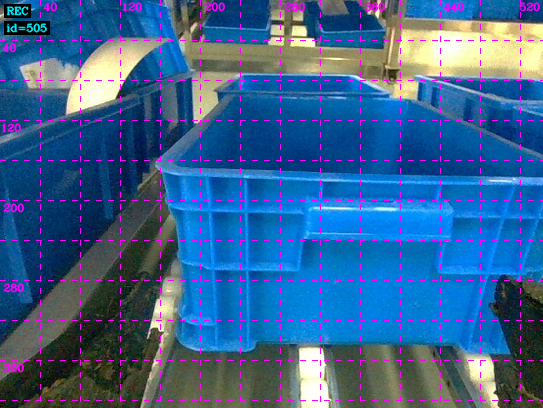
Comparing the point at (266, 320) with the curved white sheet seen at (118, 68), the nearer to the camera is the point at (266, 320).
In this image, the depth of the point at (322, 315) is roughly 326 mm.
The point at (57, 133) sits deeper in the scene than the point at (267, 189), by 137 mm.
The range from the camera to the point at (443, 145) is 505 mm.
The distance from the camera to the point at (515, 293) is 90 mm.
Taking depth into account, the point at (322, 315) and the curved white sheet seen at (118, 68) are 472 mm apart.
